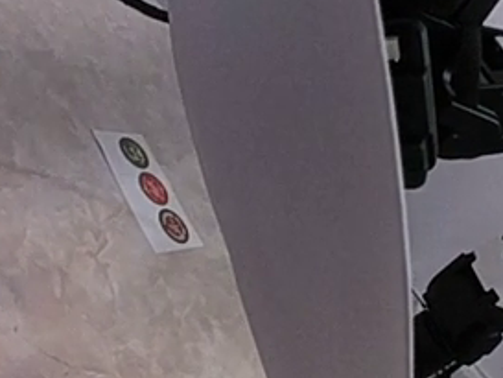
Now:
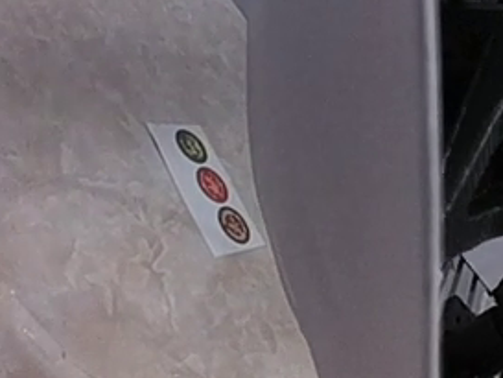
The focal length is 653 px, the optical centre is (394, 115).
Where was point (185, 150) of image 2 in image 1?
[128, 155]
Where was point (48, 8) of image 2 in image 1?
[3, 20]
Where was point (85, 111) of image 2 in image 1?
[36, 115]
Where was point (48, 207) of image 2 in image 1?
[2, 197]
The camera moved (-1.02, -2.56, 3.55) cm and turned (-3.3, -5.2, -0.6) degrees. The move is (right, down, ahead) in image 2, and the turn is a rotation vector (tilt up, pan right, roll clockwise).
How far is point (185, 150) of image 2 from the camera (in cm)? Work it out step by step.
In image 1: (128, 155)
Lens distortion: too large to triangulate
Depth ≈ 48.8 cm
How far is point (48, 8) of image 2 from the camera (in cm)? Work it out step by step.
In image 1: (3, 20)
Lens distortion: too large to triangulate
Depth ≈ 44.2 cm
